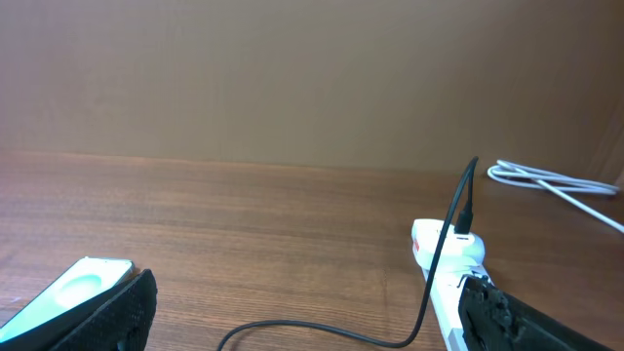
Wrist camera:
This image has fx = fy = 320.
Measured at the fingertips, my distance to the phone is 34.9 centimetres.
